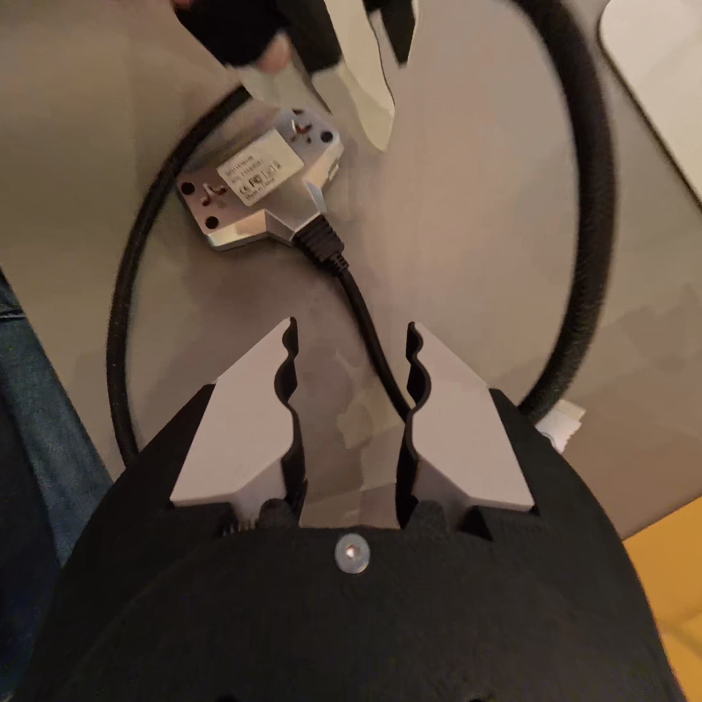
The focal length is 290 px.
Could you check which is nearer to the camera, the spot at pixel (587,185) or the spot at pixel (8,301)?
=> the spot at pixel (587,185)
what is distance of the spot at pixel (193,469) to the camera
=> approx. 67 millimetres
I'd like the distance from the camera to the spot at pixel (634,561).
=> approx. 166 millimetres
